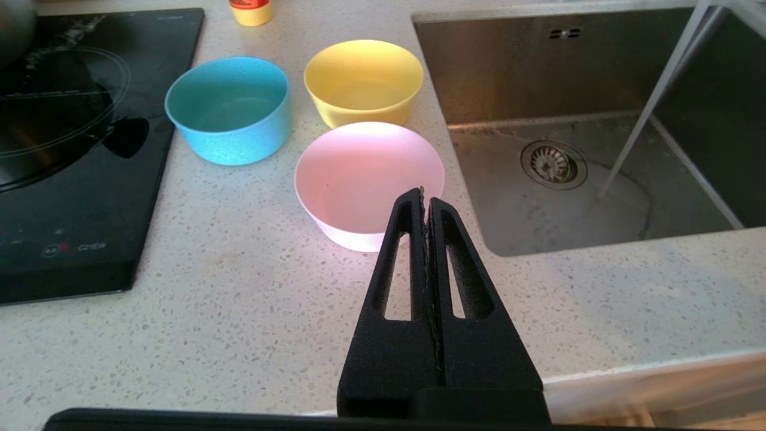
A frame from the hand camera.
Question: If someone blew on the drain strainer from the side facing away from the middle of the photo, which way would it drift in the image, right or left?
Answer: left

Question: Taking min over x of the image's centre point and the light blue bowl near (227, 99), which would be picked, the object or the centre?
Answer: the object

